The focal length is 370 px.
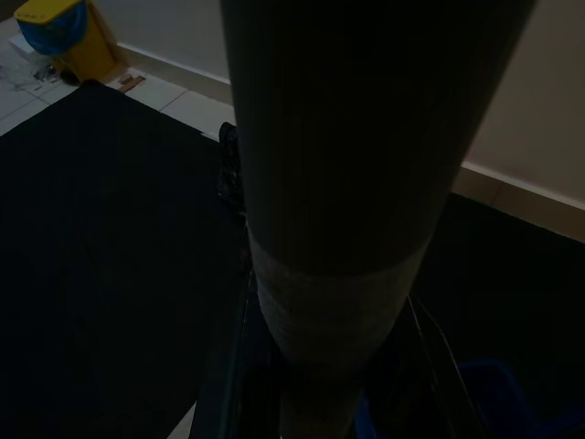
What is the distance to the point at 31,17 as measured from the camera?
1193 millimetres

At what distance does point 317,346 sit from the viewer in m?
0.062

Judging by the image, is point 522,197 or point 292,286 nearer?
point 292,286

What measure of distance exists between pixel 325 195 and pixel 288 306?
0.021 metres

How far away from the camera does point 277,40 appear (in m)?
0.040

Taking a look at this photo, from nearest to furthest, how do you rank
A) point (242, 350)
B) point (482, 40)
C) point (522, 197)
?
point (482, 40)
point (242, 350)
point (522, 197)

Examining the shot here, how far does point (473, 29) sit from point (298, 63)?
1.9cm

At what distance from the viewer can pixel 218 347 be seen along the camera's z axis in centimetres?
6.9

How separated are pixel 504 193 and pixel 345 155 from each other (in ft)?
2.919

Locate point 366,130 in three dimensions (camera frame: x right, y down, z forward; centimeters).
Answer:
(0.8, -1.0, 4.2)

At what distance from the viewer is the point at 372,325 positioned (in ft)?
0.194

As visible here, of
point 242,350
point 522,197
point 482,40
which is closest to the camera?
point 482,40

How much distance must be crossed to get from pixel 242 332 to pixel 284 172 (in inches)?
1.38

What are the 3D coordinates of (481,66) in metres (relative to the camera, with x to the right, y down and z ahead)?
(0.021, -0.017, 0.041)

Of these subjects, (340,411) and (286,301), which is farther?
(340,411)

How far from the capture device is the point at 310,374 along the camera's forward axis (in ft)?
0.223

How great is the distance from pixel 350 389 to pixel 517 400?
1.949 feet

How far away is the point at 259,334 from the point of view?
0.067 m

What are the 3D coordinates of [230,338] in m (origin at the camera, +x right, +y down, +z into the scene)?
(-0.011, 0.022, 0.068)

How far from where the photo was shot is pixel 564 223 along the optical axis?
0.767m

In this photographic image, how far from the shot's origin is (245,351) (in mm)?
65

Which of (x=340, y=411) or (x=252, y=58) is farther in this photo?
(x=340, y=411)
